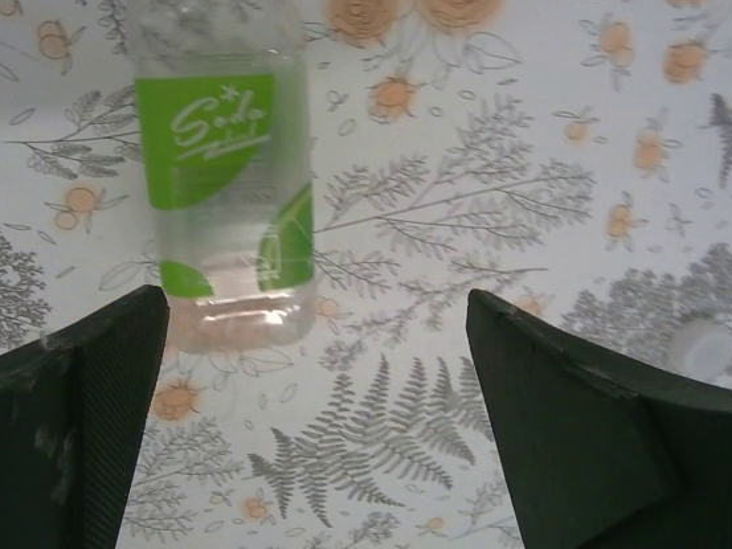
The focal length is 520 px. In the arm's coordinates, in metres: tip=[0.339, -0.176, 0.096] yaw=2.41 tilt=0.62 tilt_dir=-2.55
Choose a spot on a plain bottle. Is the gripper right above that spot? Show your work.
Plain bottle: at (211, 204)
Where the gripper would land: (300, 264)
Offset right in the image ≈ -0.029 m
Offset up in the image ≈ 0.023 m
Image right, in the arm's axes = (cos(yaw), sin(yaw)) = (cos(2.41), sin(2.41)) = (-0.744, 0.668)
Image up, in the arm's axes = (-sin(yaw), cos(yaw)) = (-0.668, -0.744)
Move = offset right × image right + offset up × image up = -0.029 × (-0.744, 0.668) + 0.023 × (-0.668, -0.744) = (0.006, -0.036) m
New position = tip + move = (0.339, -0.176) + (0.006, -0.036) = (0.345, -0.212) m
Distance to move = √(0.006² + (-0.036)²) = 0.036 m
Lined up (within 0.02 m)? 0.036 ≥ 0.02, so no
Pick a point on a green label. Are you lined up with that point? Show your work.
Green label: at (204, 125)
Where the gripper would land: (300, 264)
Offset right in the image ≈ -0.029 m
Offset up in the image ≈ 0.048 m
Image right, in the arm's axes = (cos(yaw), sin(yaw)) = (cos(2.41), sin(2.41)) = (-0.744, 0.668)
Image up, in the arm's axes = (-sin(yaw), cos(yaw)) = (-0.668, -0.744)
Move = offset right × image right + offset up × image up = -0.029 × (-0.744, 0.668) + 0.048 × (-0.668, -0.744) = (-0.010, -0.055) m
New position = tip + move = (0.339, -0.176) + (-0.010, -0.055) = (0.329, -0.231) m
Distance to move = √((-0.010)² + (-0.055)²) = 0.056 m
Lined up (within 0.02 m)? 0.056 ≥ 0.02, so no
